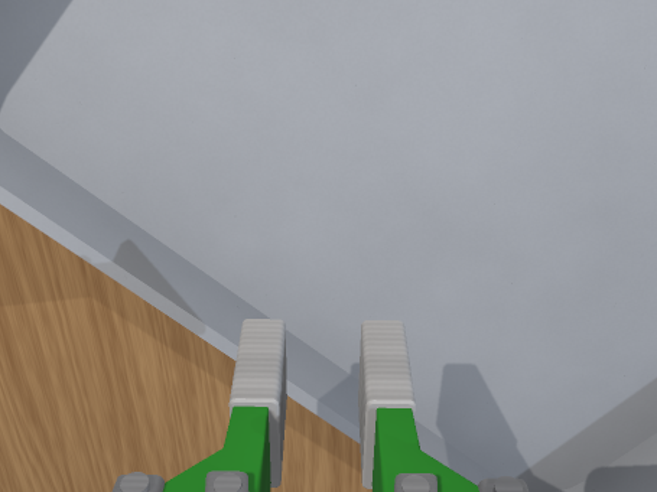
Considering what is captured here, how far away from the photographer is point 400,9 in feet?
0.595

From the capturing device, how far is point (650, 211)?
208 mm

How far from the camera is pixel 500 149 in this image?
20.0 centimetres

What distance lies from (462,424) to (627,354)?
0.188 feet

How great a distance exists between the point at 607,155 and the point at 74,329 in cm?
16.9

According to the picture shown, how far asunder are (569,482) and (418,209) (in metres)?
0.121

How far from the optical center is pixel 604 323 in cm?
22.8

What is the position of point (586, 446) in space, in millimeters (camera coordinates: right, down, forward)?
(87, 67, 254)

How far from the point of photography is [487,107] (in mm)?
194

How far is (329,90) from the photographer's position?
0.632 ft

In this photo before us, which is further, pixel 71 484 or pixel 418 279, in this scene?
pixel 71 484

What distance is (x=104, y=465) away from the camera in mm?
269

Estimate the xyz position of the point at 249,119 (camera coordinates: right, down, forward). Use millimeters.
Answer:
(-21, -34, 197)

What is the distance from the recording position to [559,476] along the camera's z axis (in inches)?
10.29

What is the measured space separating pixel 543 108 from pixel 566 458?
0.128 metres
